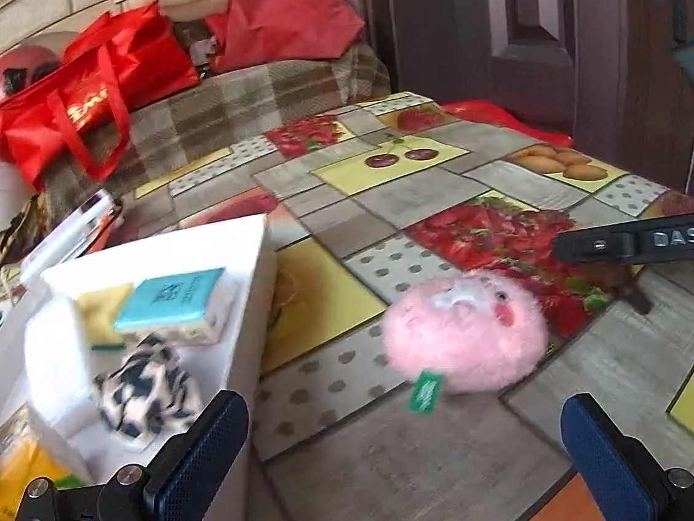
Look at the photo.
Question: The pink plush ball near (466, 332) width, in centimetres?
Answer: 7.1 cm.

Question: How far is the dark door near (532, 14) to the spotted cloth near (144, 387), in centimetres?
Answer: 83.4 cm.

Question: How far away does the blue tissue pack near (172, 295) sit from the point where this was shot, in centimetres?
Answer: 19.9 cm.

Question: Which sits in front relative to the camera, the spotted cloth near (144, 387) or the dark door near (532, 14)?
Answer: The spotted cloth.

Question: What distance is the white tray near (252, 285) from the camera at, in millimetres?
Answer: 189 mm.

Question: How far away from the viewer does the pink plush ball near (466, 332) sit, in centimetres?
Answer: 15.0 cm.

